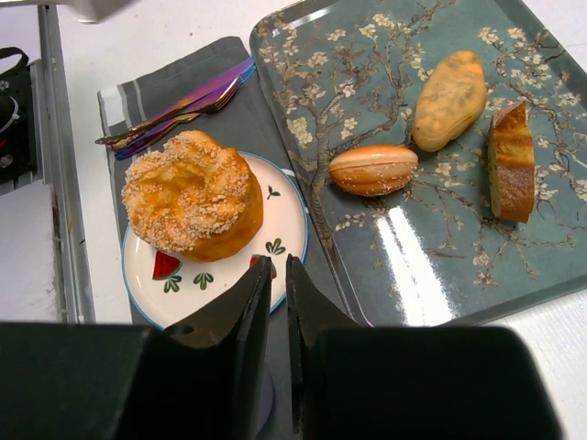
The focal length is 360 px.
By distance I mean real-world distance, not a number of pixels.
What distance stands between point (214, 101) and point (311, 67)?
130 millimetres

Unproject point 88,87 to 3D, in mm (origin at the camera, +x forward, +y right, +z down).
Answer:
(527, -305, -205)

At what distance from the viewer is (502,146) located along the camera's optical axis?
11.19 inches

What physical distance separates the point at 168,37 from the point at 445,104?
1.365 feet

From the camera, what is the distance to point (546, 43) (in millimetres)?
392

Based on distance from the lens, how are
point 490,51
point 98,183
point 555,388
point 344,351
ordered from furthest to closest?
point 98,183 → point 490,51 → point 555,388 → point 344,351

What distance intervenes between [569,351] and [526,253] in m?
0.09

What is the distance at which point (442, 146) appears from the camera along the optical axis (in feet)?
1.12

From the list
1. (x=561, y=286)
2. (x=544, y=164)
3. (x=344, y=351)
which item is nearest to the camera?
(x=344, y=351)

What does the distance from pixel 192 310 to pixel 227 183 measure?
13.9cm

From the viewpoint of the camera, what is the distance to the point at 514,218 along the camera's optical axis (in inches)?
12.30

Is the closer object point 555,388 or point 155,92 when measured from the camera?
point 555,388

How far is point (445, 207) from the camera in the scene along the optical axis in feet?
1.15

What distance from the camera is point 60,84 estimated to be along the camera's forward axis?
0.54 metres

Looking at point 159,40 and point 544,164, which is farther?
point 159,40

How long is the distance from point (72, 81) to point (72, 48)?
0.07 meters

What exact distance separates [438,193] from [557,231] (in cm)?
10.7

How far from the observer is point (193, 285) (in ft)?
1.22

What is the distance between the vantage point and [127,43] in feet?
1.79

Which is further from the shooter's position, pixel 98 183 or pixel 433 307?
pixel 98 183

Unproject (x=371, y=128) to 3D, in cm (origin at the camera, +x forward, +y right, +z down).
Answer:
(39.9, 8.6, -10.8)

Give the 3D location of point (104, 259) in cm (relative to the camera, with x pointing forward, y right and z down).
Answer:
(41.6, -22.1, 4.0)

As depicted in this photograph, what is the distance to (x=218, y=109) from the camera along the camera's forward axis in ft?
1.48
